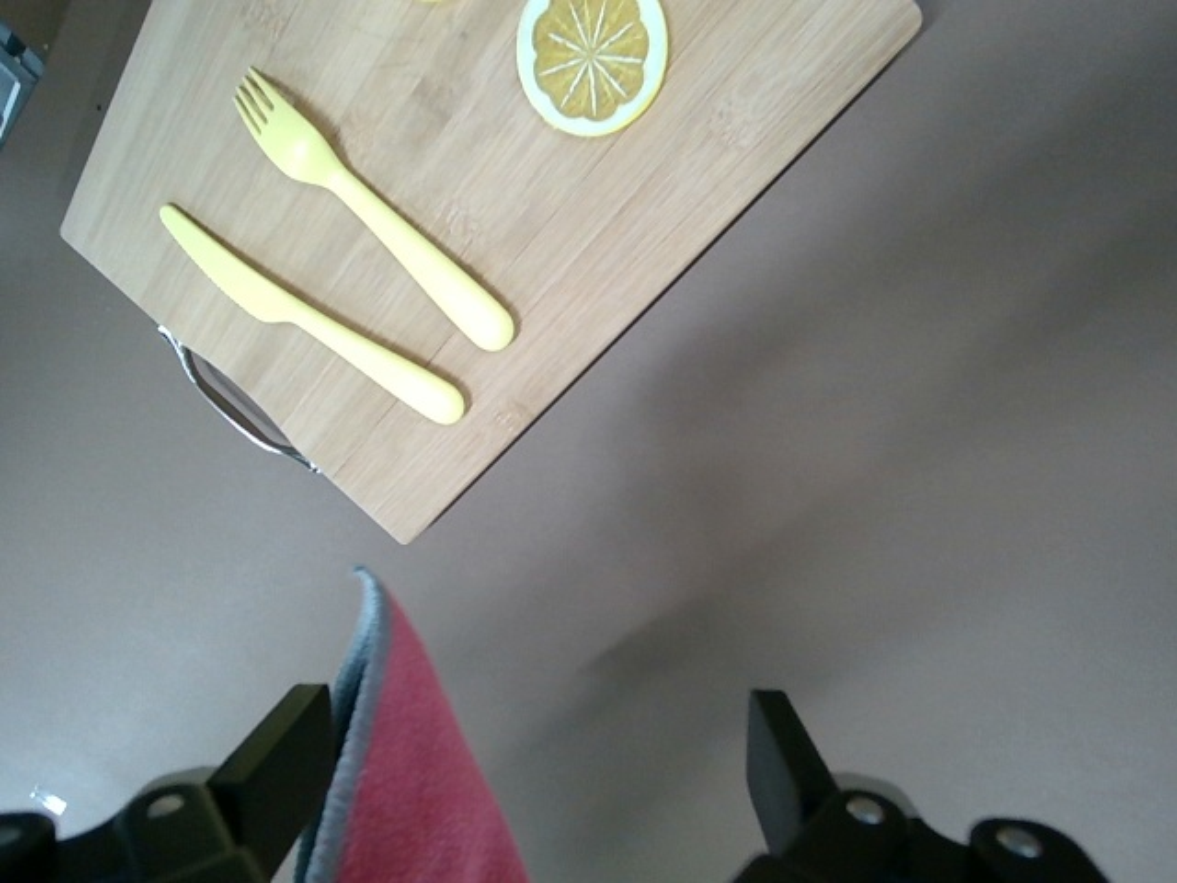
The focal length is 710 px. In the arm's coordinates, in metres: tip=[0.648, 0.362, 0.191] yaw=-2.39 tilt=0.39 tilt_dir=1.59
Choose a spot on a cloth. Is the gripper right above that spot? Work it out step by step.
Cloth: pixel (412, 784)
Going straight down, the gripper lands at: (671, 419)
Gap right in the image ≈ -0.034 m
Gap up in the image ≈ -0.027 m
Image right, in the arm's axes = (cos(yaw), sin(yaw)) = (cos(-2.39), sin(-2.39)) = (-0.731, -0.683)
Image up, in the arm's axes = (-sin(yaw), cos(yaw)) = (0.683, -0.731)
Move = gap right × image right + gap up × image up = -0.034 × (-0.731, -0.683) + (-0.027) × (0.683, -0.731) = (0.006, 0.043) m
Goal = tip + move = (0.648, 0.362) + (0.006, 0.043) = (0.654, 0.405) m
Distance to move = √(0.006² + 0.043²) = 0.043 m
Lined up (within 0.02 m)? 0.043 ≥ 0.02, so no
